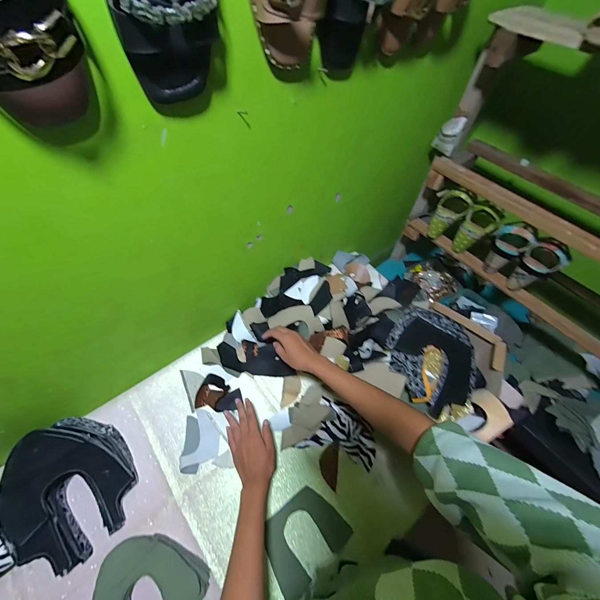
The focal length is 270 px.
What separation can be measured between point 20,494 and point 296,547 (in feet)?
1.71

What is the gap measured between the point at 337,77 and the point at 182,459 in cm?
78.4

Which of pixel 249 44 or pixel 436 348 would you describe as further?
pixel 436 348

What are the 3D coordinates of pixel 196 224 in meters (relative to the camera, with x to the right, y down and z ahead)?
(-0.185, -0.136, 0.480)

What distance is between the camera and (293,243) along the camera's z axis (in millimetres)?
695

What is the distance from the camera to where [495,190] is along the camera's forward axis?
662 millimetres

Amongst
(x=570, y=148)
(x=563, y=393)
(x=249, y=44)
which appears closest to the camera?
(x=249, y=44)

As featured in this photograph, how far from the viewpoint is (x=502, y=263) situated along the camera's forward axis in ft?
2.34

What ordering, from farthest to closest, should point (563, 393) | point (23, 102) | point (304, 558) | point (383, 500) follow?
point (563, 393), point (383, 500), point (304, 558), point (23, 102)

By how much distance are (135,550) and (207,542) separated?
125mm

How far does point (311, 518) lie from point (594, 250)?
0.81 metres

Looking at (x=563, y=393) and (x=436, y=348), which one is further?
(x=563, y=393)

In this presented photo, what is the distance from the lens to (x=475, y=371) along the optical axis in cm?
61.7

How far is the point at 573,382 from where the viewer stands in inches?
32.34

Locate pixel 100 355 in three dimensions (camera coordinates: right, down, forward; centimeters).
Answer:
(-41.4, 11.6, 55.7)

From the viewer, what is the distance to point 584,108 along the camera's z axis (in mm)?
735

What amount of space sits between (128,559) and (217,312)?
0.49 metres

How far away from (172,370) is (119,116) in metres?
0.57

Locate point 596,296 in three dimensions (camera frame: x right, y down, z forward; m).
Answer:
(0.846, -0.011, 0.765)

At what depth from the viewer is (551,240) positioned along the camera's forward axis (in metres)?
0.64

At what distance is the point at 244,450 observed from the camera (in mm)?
510

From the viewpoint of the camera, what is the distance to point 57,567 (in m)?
0.47

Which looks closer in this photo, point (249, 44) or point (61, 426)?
point (249, 44)
